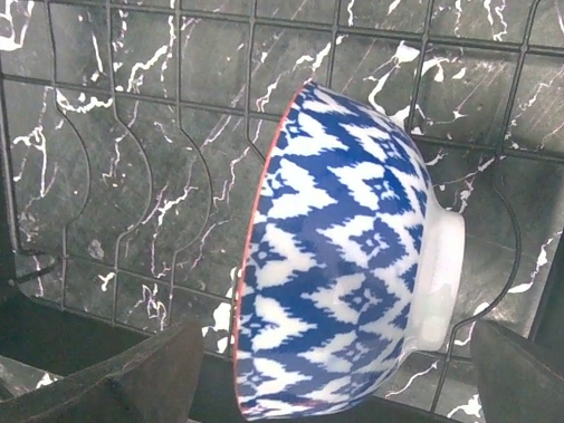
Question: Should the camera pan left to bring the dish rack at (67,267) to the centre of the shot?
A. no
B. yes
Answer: B

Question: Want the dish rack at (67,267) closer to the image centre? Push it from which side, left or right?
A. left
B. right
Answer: A

